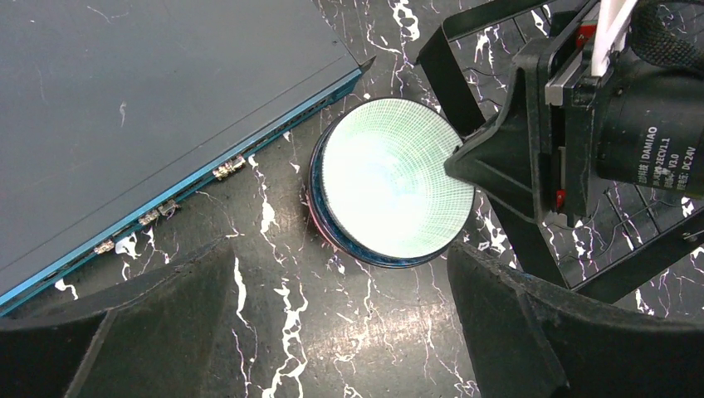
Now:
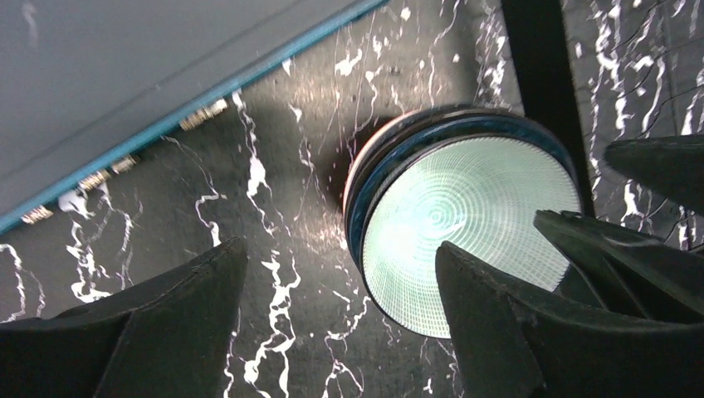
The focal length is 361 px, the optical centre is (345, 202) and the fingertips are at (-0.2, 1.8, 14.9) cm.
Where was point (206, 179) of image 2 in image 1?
[229, 222]
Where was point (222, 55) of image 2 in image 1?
[243, 123]
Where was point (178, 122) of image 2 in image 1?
[212, 170]
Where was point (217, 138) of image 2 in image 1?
[237, 190]
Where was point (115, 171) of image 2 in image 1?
[163, 212]
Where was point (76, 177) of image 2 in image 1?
[138, 213]
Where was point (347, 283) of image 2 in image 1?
[348, 304]
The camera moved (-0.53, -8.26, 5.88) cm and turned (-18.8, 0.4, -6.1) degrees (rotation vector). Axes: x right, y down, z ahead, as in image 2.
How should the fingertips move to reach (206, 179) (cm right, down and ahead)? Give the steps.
Match in image 1: (229, 222)
Lens distortion: small
Corrected for the turn = (229, 222) rotated by (18.8, -0.4, 6.1) degrees = (226, 88)
Disparity in y = 88 − 179 = -91 px
Pixels from centre = 88 − 202 = -114 px
Depth = (focal length × move down − pixels from centre × move ahead) ÷ disparity = (361 × (-8.26) − (-114) × 5.88) ÷ (-91) = (-2981.86 − (-670.32)) ÷ (-91) = -2311.54 ÷ (-91) = 25.4 cm
Right of the camera = (x − centre x) × depth ÷ focal length = (206 − 345) × 25.4 ÷ 361 = -9.8 cm
Down from the camera = (y − centre y) × depth ÷ focal length = (179 − 202) × 25.4 ÷ 361 = -1.6 cm
Offset = (right, down, depth) − fingertips = (-9.8, -1.6, 25.4) − (-0.2, 1.8, 14.9) = (-9.6, -3.4, 10.5) cm
Would the fingertips close on that exact spot? no
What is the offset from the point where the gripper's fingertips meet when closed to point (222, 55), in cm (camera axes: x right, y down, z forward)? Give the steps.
Match in image 1: (243, 123)
Lens distortion: small
Corrected for the turn = (243, 123) rotated by (18.8, -0.4, 6.1) degrees = (242, -29)
Disparity in y = -29 − 55 = -84 px
Pixels from centre = -29 − 202 = -231 px
Depth = (focal length × move down − pixels from centre × move ahead) ÷ disparity = (361 × (-8.26) − (-231) × 5.88) ÷ (-84) = (-2981.86 − (-1358.28)) ÷ (-84) = -1623.58 ÷ (-84) = 19.3 cm
Right of the camera ≈ -6.7 cm
Down from the camera ≈ -8.0 cm
Offset = (right, down, depth) − fingertips = (-6.7, -8.0, 19.3) − (-0.2, 1.8, 14.9) = (-6.5, -9.8, 4.4) cm
Would the fingertips close on that exact spot? no
